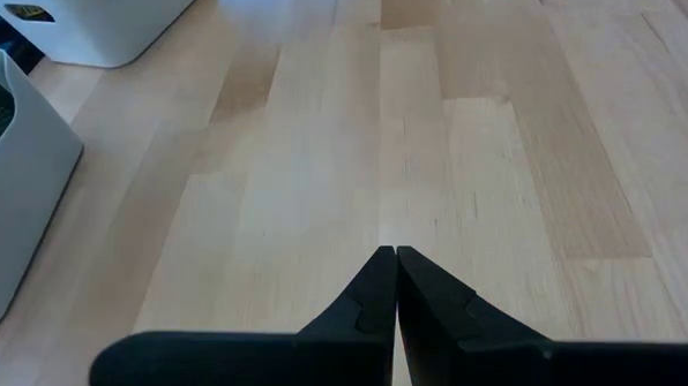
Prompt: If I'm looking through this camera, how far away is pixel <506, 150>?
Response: 23.9 cm.

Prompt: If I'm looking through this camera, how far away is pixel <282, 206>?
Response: 24.6 cm.

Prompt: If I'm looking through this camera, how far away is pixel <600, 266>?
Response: 18.8 cm.

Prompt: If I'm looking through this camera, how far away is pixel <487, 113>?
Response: 26.0 cm.

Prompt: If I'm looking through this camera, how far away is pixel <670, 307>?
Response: 17.1 cm.

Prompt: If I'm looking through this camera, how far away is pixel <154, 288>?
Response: 22.7 cm.

